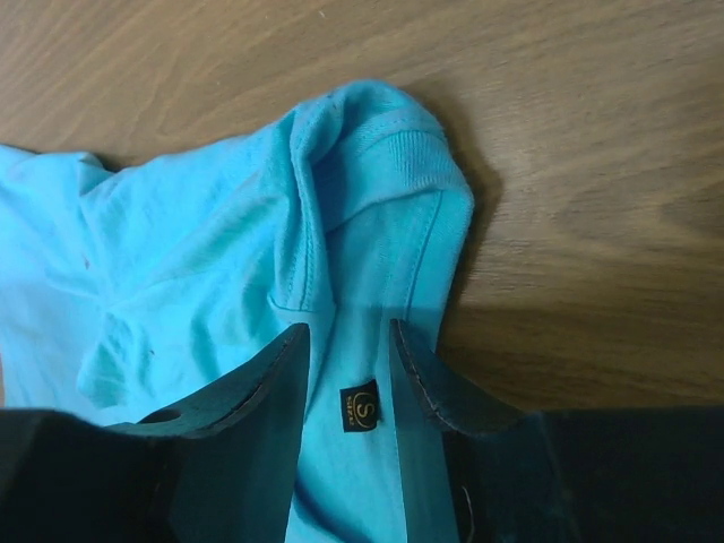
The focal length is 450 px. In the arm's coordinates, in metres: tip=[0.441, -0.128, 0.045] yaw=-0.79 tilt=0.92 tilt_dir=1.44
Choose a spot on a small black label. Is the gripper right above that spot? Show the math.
Small black label: pixel (360, 401)
Where the gripper would land: (365, 326)
Offset right in the picture ≈ -0.002 m
Offset up in the picture ≈ -0.029 m
Picture right, in the arm's axes = (cos(yaw), sin(yaw)) = (cos(-0.79), sin(-0.79)) = (0.704, -0.710)
Picture up, in the arm's axes = (-sin(yaw), cos(yaw)) = (0.710, 0.704)
Move = offset right × picture right + offset up × picture up = -0.002 × (0.704, -0.710) + (-0.029) × (0.710, 0.704) = (-0.022, -0.019) m
New position = tip + move = (0.441, -0.128) + (-0.022, -0.019) = (0.419, -0.147) m
Length of the move = √((-0.022)² + (-0.019)²) = 0.029 m
Lined up (within 0.02 m)? 0.029 ≥ 0.02, so no
